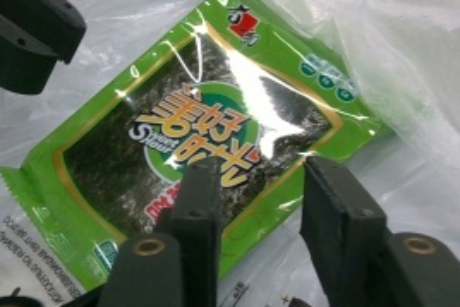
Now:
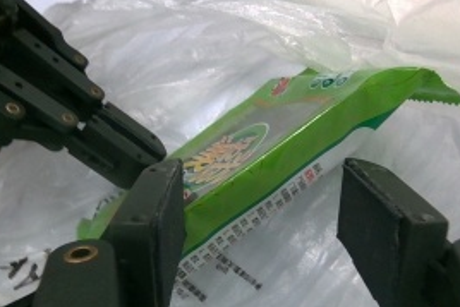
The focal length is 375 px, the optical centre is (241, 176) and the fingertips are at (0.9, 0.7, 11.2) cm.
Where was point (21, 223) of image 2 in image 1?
out of view
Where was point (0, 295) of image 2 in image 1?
out of view
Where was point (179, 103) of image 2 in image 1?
[132, 41]
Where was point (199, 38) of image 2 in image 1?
out of view
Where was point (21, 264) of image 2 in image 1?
out of view
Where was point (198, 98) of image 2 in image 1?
[154, 36]
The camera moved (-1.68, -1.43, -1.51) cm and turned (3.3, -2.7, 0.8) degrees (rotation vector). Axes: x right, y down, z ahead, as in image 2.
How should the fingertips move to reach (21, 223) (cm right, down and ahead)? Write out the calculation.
In image 1: out of view, so can't triangulate
Depth ~ 21.2 cm
Right of the camera ~ -12.6 cm
Down from the camera ~ 2.7 cm
Offset = (right, down, depth) - fingertips = (-12.6, 2.7, 21.2) - (0.9, 0.7, 11.2) = (-13.5, 2.0, 10.0) cm
Between the fingers? no
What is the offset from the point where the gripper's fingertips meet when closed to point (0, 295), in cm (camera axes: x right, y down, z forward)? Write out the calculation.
In image 1: out of view, so can't triangulate
Depth ~ 19.1 cm
Right of the camera ~ -12.4 cm
Down from the camera ~ 6.2 cm
Offset = (right, down, depth) - fingertips = (-12.4, 6.2, 19.1) - (0.9, 0.7, 11.2) = (-13.3, 5.5, 7.9) cm
Between the fingers? no
